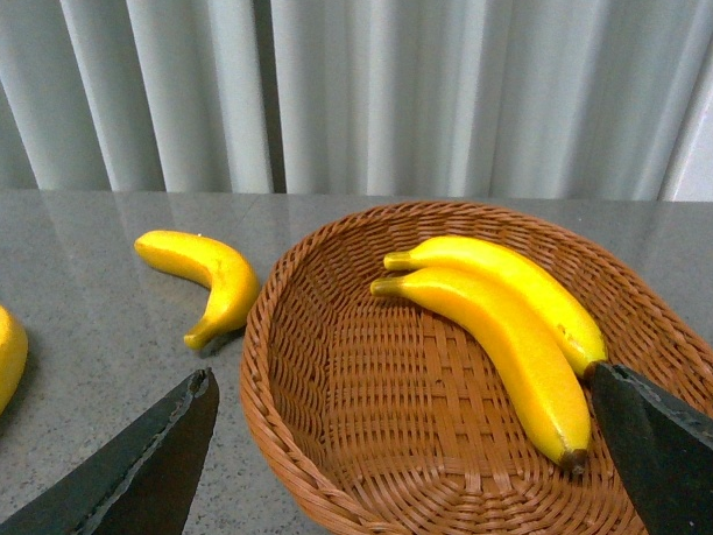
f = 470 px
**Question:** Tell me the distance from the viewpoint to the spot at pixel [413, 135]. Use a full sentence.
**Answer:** The photo places the spot at pixel [413, 135] at a depth of 64.6 centimetres.

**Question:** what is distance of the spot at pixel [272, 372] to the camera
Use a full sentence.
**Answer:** The spot at pixel [272, 372] sits 25.1 centimetres from the camera.

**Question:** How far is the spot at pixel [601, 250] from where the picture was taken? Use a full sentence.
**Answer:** The estimated depth of the spot at pixel [601, 250] from the camera is 35.3 centimetres.

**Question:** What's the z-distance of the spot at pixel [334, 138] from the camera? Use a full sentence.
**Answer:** From where the picture was taken, the spot at pixel [334, 138] is about 64.9 centimetres away.

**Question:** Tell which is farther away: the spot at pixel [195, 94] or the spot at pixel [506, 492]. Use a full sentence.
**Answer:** Of the spot at pixel [195, 94] and the spot at pixel [506, 492], the more distant from the viewpoint is the spot at pixel [195, 94].

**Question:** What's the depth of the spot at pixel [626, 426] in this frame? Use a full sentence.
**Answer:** The spot at pixel [626, 426] has a depth from the camera of 9.0 centimetres.

